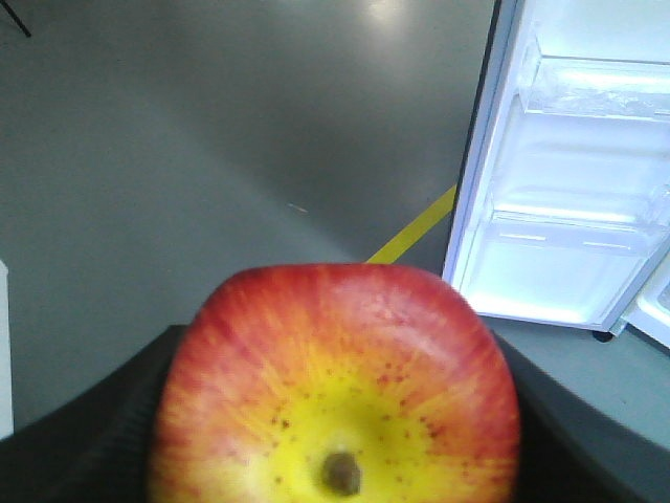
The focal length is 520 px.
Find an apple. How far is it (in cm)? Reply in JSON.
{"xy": [325, 381], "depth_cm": 8.8}
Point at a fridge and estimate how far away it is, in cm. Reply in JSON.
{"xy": [559, 238], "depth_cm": 89.9}
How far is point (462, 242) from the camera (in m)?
0.980
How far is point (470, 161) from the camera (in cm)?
84.4
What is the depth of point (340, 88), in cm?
187.0
